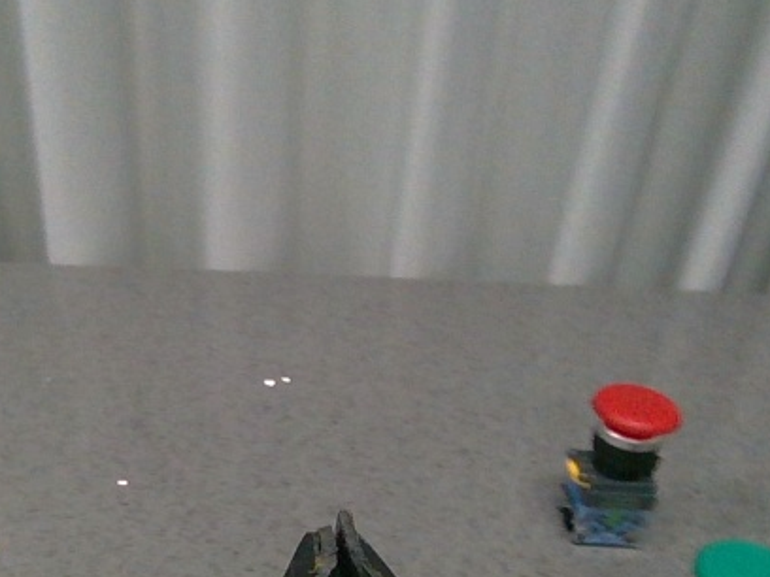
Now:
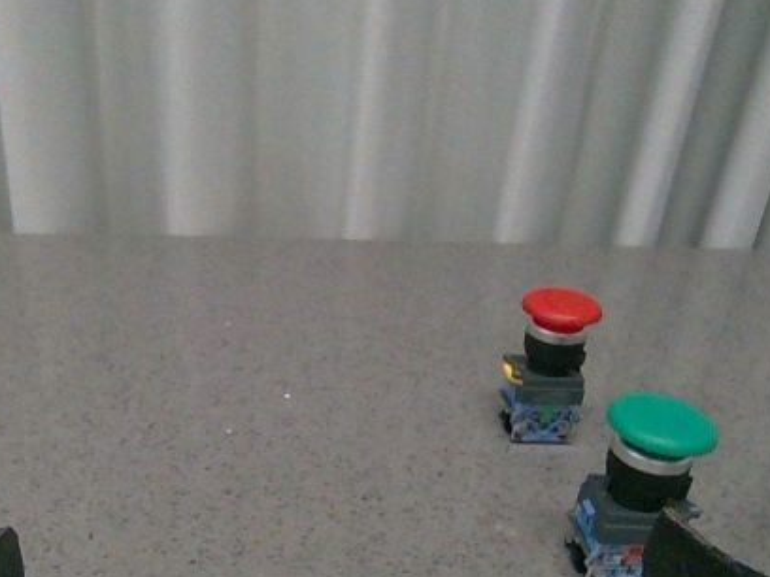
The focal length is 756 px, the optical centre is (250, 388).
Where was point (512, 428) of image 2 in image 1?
[574, 528]
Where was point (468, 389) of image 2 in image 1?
[525, 473]
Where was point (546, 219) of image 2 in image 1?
[604, 260]
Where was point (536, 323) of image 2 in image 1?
[608, 426]
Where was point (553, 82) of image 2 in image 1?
[620, 120]
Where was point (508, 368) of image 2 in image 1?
[574, 467]
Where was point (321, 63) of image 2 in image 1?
[372, 96]
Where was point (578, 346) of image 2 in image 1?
[652, 452]
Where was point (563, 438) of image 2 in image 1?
[629, 541]
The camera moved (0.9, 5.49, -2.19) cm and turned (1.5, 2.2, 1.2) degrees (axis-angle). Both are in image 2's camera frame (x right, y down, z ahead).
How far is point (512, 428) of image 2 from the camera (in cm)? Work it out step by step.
Match in image 1: (574, 528)
Lens distortion: small
With the camera's turn undone = (574, 528) rotated by (-1.5, -2.2, -1.2) degrees = (545, 540)
Parallax in y = 540 − 428 = 112 px
Pixels from centre = 540 − 388 = 152 px
Depth = (focal length × move down − pixels from centre × move ahead) / parallax = (756 × 5.49 − 152 × (-2.19)) / 112 = (4150.44 − (-332.88)) / 112 = 4483.32 / 112 = 40.0 cm
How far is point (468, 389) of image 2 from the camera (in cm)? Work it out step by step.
Match in image 1: (525, 473)
Lens distortion: small
With the camera's turn undone = (525, 473) rotated by (-1.5, -2.2, -1.2) degrees = (495, 486)
Parallax in y = 486 − 389 = 97 px
Pixels from centre = 486 − 388 = 98 px
Depth = (focal length × move down − pixels from centre × move ahead) / parallax = (756 × 5.49 − 98 × (-2.19)) / 97 = (4150.44 − (-214.62)) / 97 = 4365.06 / 97 = 45.0 cm
